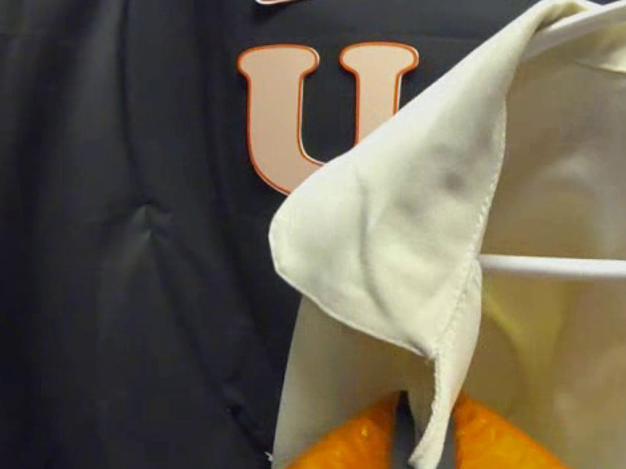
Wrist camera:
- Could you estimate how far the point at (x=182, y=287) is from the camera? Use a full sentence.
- The point at (x=182, y=287) lies at roughly 0.911 m from the camera.
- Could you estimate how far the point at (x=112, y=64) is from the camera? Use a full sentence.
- The point at (x=112, y=64) lies at roughly 0.739 m from the camera.
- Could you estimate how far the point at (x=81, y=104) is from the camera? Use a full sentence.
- The point at (x=81, y=104) lies at roughly 0.696 m from the camera.
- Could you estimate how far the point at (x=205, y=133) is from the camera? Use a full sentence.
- The point at (x=205, y=133) lies at roughly 0.835 m from the camera.
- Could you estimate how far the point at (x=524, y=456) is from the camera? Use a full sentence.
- The point at (x=524, y=456) lies at roughly 0.091 m from the camera.
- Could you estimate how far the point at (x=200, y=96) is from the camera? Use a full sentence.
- The point at (x=200, y=96) lies at roughly 0.810 m from the camera.
